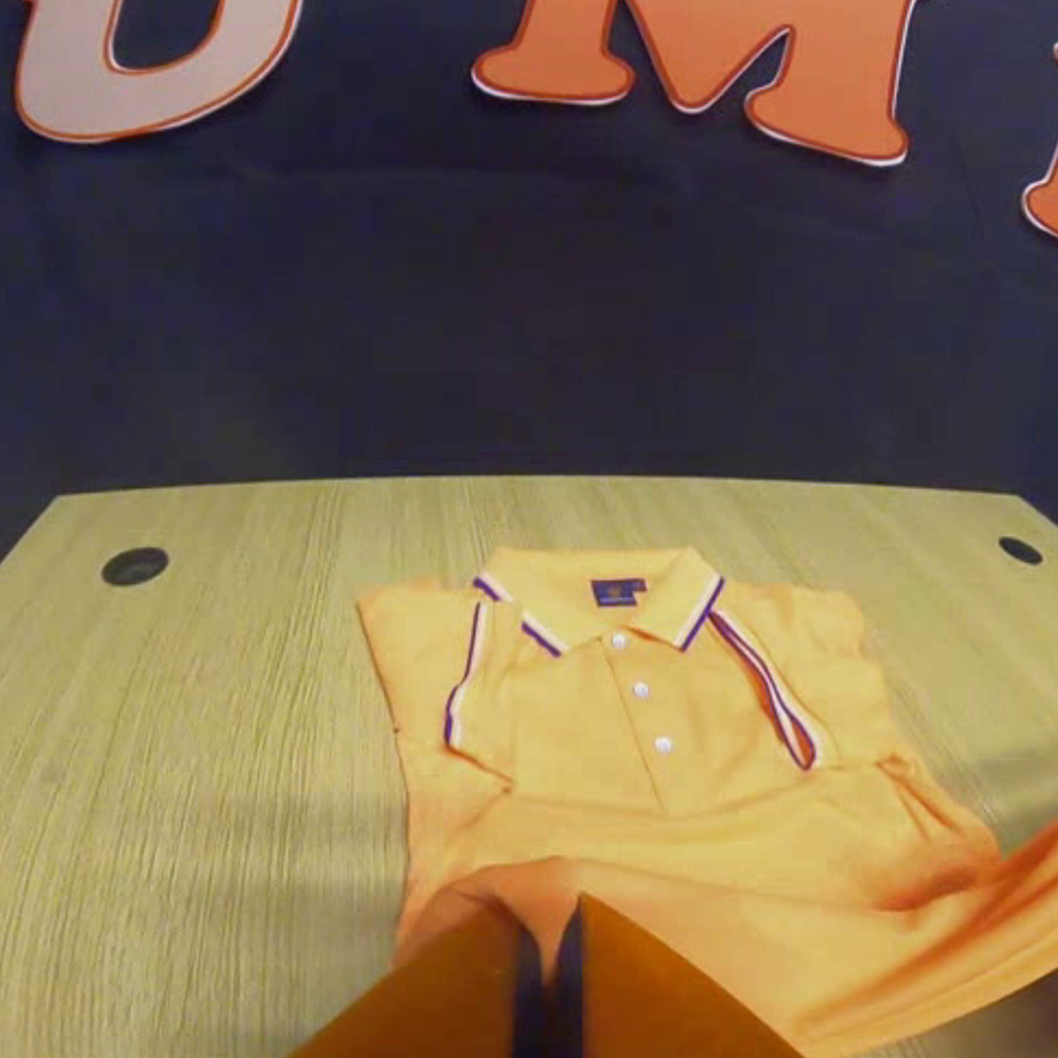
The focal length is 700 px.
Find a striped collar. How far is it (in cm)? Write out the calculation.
Pixel: (542, 581)
Endpoints: (498, 600), (714, 600)
Span in pixels = 714 - 498 = 216 px
True span ≈ 13.8 cm
Depth = focal length × true span / span in pixels = 700 × 13.8 / 216 = 44.7 cm
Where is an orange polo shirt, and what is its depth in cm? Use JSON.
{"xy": [659, 760], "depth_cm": 33.0}
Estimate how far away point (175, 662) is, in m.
0.380
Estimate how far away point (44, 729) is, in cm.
32.0
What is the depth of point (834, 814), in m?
0.297
